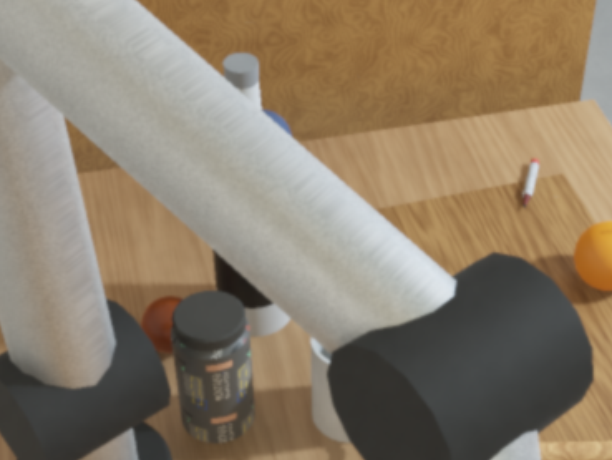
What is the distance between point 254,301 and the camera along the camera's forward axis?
4.117ft

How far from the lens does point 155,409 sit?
105.3cm

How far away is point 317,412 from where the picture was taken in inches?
46.58

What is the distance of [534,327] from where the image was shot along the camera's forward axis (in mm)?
705

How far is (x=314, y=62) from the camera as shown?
152.8cm

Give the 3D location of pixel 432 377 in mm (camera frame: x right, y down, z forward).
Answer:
(67, 78, 673)

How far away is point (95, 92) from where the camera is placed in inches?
29.44

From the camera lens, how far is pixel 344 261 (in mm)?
715

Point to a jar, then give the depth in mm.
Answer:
[213, 366], 1111 mm

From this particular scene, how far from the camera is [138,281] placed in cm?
135.0
